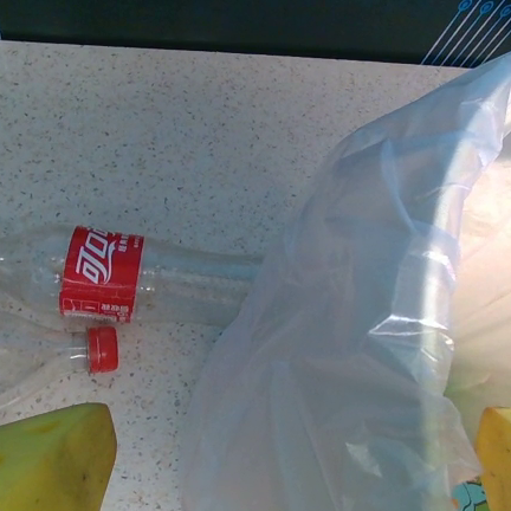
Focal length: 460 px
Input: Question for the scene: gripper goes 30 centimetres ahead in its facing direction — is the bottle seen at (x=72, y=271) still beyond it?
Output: no
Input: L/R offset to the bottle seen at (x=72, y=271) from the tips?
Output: 141 millimetres left
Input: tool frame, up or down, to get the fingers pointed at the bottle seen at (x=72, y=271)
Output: down
